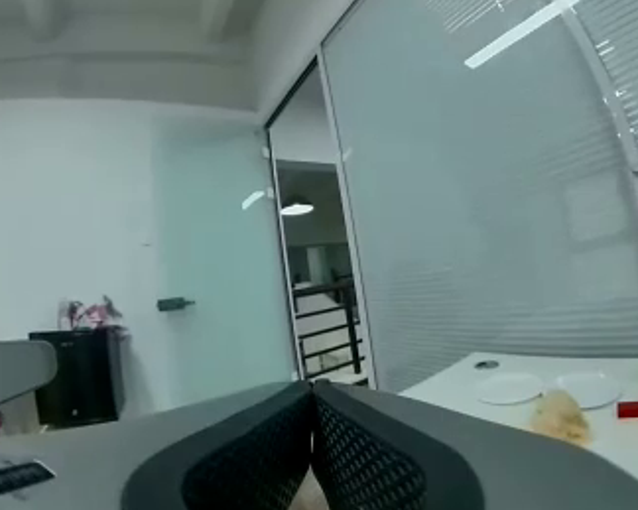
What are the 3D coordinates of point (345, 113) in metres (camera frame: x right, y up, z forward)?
(0.132, 0.697, 1.355)

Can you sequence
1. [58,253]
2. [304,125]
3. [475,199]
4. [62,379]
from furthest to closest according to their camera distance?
[304,125] > [58,253] > [62,379] > [475,199]

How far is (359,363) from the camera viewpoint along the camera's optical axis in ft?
8.94

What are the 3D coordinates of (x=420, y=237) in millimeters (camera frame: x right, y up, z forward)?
(373, 62, 1057)

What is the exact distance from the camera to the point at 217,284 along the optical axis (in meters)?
1.94

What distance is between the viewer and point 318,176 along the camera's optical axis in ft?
10.89

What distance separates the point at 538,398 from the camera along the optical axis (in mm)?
468

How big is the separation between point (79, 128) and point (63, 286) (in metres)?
1.08

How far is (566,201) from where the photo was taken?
0.62m

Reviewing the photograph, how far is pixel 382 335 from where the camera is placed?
1277mm

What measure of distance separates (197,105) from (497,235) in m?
2.23

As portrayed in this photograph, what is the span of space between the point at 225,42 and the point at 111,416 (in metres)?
3.01

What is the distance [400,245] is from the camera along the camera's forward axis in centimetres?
114.7

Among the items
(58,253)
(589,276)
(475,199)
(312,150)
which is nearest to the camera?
(589,276)

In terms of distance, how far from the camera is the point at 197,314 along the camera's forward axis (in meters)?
1.86

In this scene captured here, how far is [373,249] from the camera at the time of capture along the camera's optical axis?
1290mm

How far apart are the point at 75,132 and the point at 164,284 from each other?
123.7 cm

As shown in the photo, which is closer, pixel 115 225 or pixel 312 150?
pixel 115 225

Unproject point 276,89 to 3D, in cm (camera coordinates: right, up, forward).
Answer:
(-31.6, 122.5, 198.6)

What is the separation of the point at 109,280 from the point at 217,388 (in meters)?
0.99

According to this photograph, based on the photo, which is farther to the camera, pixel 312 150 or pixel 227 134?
pixel 312 150

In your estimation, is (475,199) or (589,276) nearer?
(589,276)

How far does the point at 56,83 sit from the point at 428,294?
281.6 centimetres
